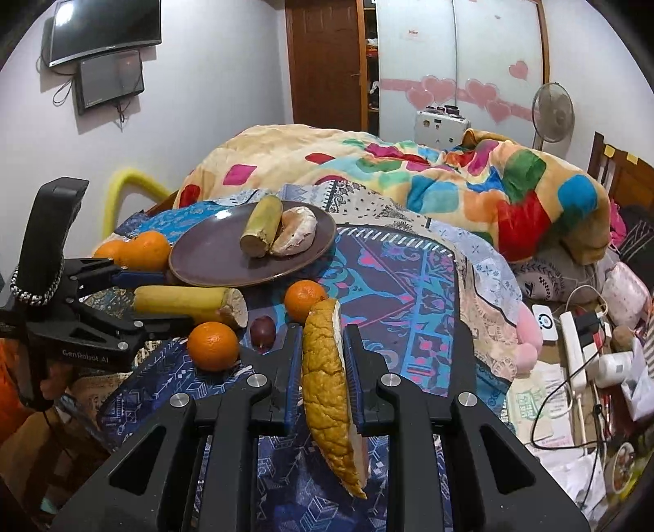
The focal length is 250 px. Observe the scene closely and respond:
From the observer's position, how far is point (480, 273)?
0.407 meters

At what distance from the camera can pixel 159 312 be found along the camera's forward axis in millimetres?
174

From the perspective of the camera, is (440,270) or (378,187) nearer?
(440,270)

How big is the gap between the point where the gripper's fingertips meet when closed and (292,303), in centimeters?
6.7

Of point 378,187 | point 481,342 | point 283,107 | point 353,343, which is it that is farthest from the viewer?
point 283,107

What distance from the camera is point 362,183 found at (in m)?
0.525

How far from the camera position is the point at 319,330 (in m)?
0.110

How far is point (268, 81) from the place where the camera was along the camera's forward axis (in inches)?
78.53

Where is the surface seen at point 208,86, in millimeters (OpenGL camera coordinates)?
(-809, 1336, -1340)

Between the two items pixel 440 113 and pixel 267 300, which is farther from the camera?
pixel 440 113

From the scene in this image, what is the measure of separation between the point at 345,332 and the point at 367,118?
2.077m

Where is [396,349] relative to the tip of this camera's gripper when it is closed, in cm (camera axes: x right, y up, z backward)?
(5.5, -2.0, -4.2)

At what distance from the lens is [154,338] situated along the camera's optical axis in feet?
0.472

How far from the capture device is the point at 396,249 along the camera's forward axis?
27.1cm

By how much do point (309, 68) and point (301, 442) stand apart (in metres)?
2.944

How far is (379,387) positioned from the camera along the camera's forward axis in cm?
7.3

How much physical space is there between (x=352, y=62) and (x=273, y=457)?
2815 mm

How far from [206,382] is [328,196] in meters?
0.385

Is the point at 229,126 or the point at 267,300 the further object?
the point at 229,126

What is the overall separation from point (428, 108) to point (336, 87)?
3.953 ft

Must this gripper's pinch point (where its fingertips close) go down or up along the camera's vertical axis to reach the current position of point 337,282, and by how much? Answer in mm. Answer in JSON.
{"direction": "up", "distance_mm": 26}

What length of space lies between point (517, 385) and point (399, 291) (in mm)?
298

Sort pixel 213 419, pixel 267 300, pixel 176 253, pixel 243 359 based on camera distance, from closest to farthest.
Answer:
pixel 213 419 → pixel 243 359 → pixel 267 300 → pixel 176 253

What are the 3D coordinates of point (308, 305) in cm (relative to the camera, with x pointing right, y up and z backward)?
(-0.8, -2.5, -18.8)

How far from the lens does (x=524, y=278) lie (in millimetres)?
420

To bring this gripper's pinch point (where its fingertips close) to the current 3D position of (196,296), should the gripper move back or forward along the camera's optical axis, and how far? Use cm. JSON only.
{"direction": "forward", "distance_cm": 4.5}

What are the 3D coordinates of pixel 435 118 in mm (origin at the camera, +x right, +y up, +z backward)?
(751, 984, -1292)
